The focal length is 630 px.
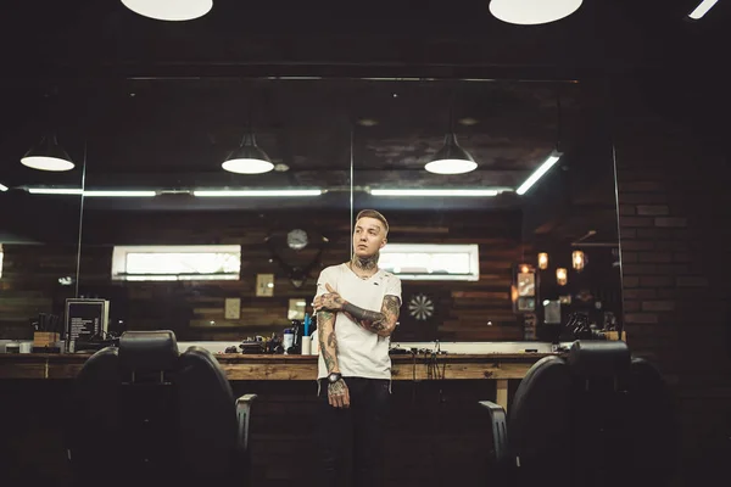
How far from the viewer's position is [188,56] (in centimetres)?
458

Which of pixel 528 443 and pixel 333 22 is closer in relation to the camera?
pixel 528 443

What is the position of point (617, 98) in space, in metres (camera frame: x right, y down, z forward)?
(1.94, -1.12, 4.85)

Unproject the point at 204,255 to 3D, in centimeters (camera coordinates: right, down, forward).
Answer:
(-195, 14, 759)

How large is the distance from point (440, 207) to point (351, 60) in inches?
136

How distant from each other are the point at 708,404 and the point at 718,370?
0.85 feet

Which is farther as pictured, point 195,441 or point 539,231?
point 539,231

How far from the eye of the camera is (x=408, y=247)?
758 centimetres

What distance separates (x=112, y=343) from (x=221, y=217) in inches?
132

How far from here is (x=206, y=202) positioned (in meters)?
7.51

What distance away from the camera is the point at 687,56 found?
4535 mm

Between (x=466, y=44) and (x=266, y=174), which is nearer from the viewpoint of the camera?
(x=466, y=44)

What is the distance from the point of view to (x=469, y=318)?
25.5 ft

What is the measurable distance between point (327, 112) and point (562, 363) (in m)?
3.98

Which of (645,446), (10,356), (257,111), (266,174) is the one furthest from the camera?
(266,174)

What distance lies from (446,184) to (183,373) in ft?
17.9

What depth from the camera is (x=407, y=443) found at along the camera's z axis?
454 centimetres

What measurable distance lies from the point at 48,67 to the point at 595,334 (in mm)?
4528

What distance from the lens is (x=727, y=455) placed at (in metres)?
4.42

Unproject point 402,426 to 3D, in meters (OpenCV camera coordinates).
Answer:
(0.27, 1.33, 4.55)

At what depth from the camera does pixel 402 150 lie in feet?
23.3

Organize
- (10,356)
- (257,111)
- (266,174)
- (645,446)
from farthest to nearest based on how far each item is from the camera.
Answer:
(266,174)
(257,111)
(10,356)
(645,446)

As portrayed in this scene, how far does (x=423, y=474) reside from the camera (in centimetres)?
450
